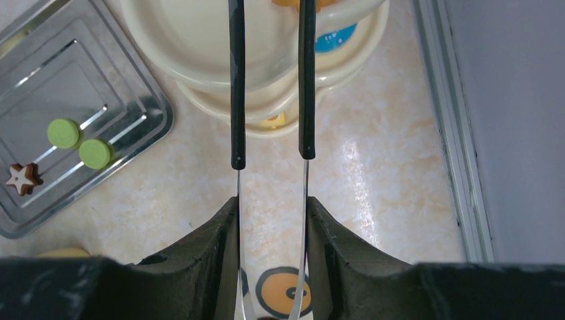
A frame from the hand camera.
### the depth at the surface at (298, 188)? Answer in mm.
418 millimeters

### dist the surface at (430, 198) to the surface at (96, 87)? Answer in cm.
51.3 centimeters

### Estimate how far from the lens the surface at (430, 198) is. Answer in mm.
406 millimeters

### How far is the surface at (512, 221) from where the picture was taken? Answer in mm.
372 millimeters

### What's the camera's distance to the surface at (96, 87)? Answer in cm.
42.5 centimeters

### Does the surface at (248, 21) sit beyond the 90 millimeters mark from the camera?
yes

